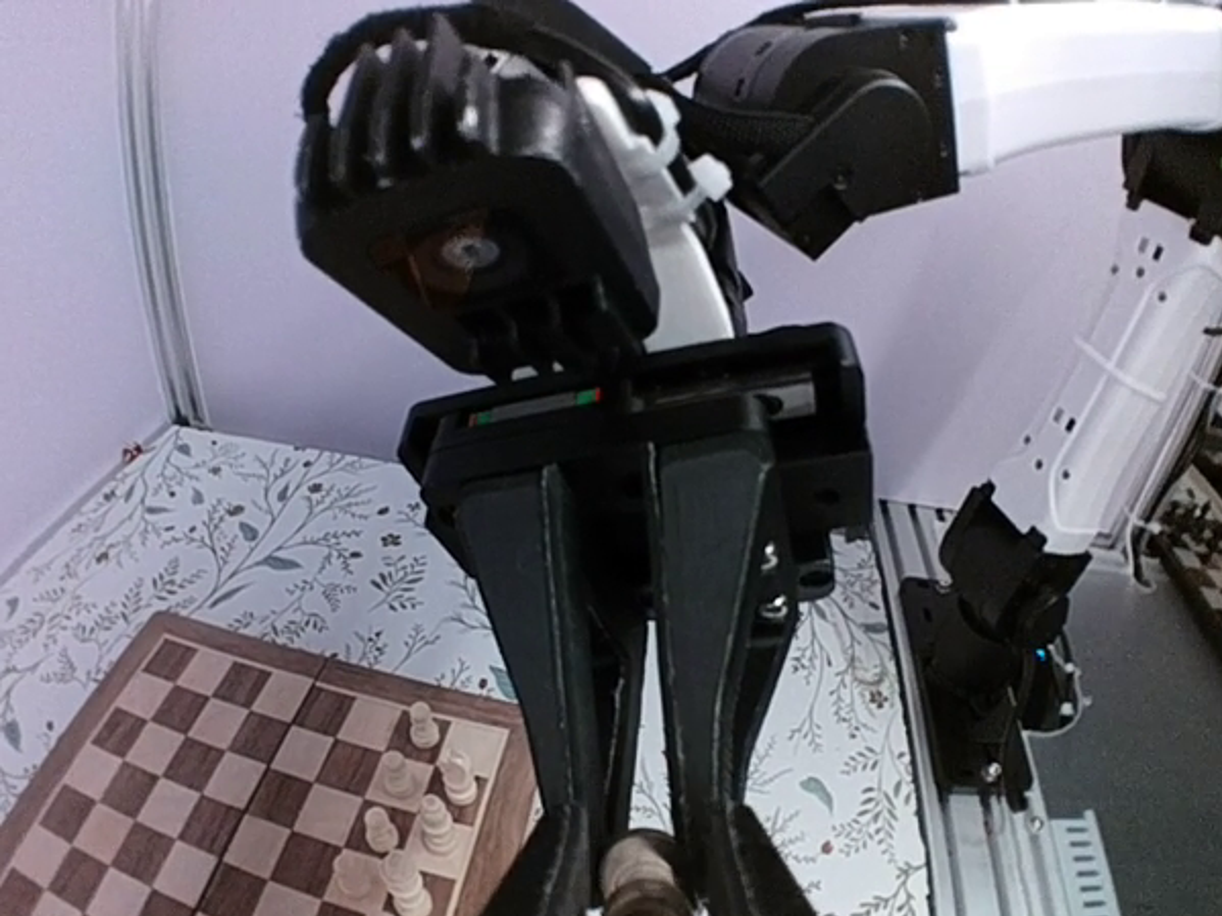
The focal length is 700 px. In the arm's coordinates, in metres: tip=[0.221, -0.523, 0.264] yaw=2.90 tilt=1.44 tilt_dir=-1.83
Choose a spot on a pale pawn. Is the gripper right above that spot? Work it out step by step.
Pale pawn: at (460, 784)
Spot straight below the gripper: (642, 859)
Gap right in the image ≈ -0.071 m
Gap up in the image ≈ 0.137 m
Image right, in the arm's axes = (cos(yaw), sin(yaw)) = (cos(2.90), sin(2.90)) = (-0.971, 0.239)
Image up, in the arm's axes = (-sin(yaw), cos(yaw)) = (-0.239, -0.971)
Move = gap right × image right + gap up × image up = -0.071 × (-0.971, 0.239) + 0.137 × (-0.239, -0.971) = (0.036, -0.150) m
Goal = tip + move = (0.221, -0.523) + (0.036, -0.150) = (0.257, -0.673) m
Length of the move = √(0.036² + (-0.150)²) = 0.154 m
Lined up (within 0.02 m)? 0.154 ≥ 0.02, so no
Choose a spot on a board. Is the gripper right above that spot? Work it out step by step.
Board: at (174, 837)
Spot straight below the gripper: (642, 859)
Gap right in the image ≈ -0.217 m
Gap up in the image ≈ 0.073 m
Image right, in the arm's axes = (cos(yaw), sin(yaw)) = (cos(2.90), sin(2.90)) = (-0.971, 0.239)
Image up, in the arm's axes = (-sin(yaw), cos(yaw)) = (-0.239, -0.971)
Move = gap right × image right + gap up × image up = -0.217 × (-0.971, 0.239) + 0.073 × (-0.239, -0.971) = (0.193, -0.123) m
Goal = tip + move = (0.221, -0.523) + (0.193, -0.123) = (0.414, -0.646) m
Length of the move = √(0.193² + (-0.123)²) = 0.229 m
Lined up (within 0.02 m)? 0.229 ≥ 0.02, so no
